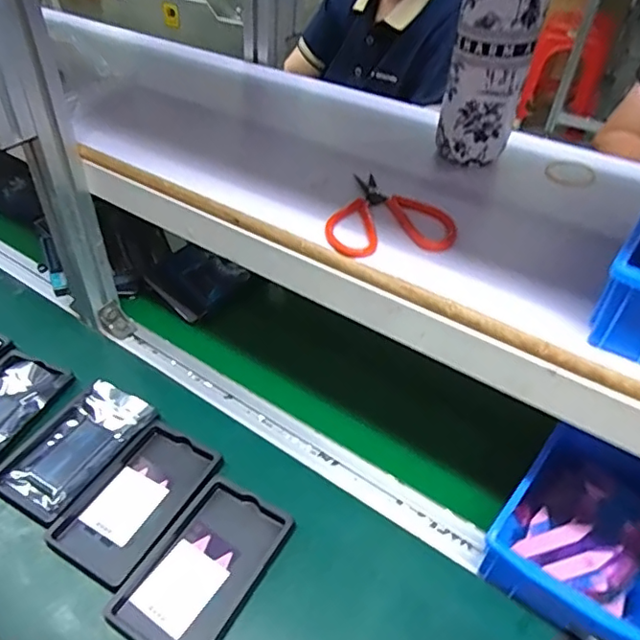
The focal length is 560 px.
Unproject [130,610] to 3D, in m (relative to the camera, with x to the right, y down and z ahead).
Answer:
(-0.157, 0.242, 0.438)

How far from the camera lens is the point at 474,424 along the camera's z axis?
73.3 centimetres

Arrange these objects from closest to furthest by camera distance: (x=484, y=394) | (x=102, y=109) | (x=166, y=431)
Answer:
(x=166, y=431) → (x=102, y=109) → (x=484, y=394)

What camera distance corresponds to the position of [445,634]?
452 mm

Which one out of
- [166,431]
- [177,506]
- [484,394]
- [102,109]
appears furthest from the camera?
[484,394]

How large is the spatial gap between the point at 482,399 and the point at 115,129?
1.818ft

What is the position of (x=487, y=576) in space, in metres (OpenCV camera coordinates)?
(0.143, 0.222, 0.485)

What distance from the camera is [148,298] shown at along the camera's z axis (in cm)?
74.8

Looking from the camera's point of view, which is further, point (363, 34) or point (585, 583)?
point (363, 34)

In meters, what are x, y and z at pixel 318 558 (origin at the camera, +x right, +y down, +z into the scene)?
(-0.001, 0.214, 0.492)

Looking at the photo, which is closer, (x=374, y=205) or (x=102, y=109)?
(x=374, y=205)

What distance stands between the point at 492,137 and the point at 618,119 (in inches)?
21.99

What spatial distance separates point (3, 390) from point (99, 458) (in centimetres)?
15.5

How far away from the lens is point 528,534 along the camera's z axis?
1.671 ft

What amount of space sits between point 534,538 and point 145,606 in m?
0.343

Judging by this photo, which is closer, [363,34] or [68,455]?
[68,455]

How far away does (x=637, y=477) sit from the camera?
562 millimetres

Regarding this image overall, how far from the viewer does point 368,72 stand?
3.566ft

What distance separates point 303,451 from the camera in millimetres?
589

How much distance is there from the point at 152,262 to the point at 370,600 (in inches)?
19.07

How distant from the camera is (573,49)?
100.89 inches

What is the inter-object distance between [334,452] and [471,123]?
1.109 ft

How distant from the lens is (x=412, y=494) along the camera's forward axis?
0.549 m
